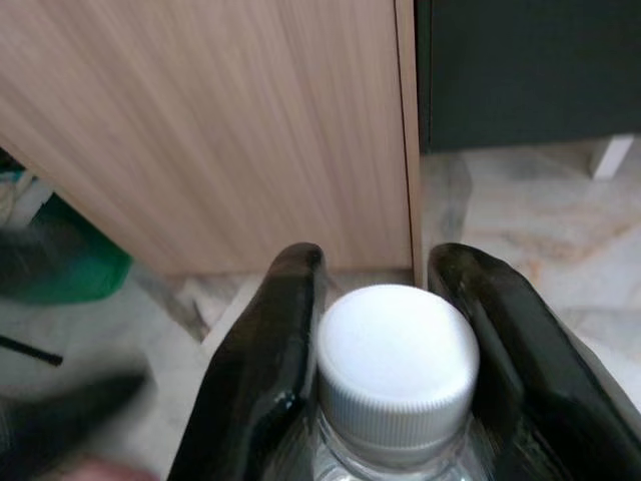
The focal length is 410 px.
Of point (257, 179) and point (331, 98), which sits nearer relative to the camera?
point (331, 98)

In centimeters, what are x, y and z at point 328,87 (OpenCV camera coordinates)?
(0.9, -16.7, 45.3)

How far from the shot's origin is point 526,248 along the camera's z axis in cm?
84.6

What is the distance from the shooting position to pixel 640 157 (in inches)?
35.21

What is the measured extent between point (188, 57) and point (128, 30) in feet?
0.200

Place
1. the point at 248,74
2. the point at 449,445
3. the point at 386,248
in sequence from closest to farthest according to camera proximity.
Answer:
1. the point at 449,445
2. the point at 248,74
3. the point at 386,248

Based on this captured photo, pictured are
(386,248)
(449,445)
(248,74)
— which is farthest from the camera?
(386,248)

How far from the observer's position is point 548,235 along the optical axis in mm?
849

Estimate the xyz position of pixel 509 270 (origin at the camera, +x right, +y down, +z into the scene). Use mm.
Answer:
(34, 6, 74)

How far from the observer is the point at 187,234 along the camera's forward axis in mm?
752

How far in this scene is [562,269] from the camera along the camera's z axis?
0.811m

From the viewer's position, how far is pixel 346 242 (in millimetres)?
732

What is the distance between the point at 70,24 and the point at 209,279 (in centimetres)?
65.0

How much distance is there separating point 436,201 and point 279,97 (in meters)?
0.580

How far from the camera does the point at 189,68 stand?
1.456 ft

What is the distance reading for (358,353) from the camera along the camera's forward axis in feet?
0.220

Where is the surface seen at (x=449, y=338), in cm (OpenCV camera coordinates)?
(2.2, 1.7, 6.8)

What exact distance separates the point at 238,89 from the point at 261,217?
0.856 ft

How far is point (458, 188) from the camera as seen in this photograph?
0.955 metres

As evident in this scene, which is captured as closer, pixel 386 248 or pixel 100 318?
pixel 386 248

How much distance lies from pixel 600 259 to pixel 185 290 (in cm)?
90.1

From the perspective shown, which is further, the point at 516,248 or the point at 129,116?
the point at 516,248

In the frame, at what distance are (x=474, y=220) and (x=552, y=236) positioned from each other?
0.517 feet
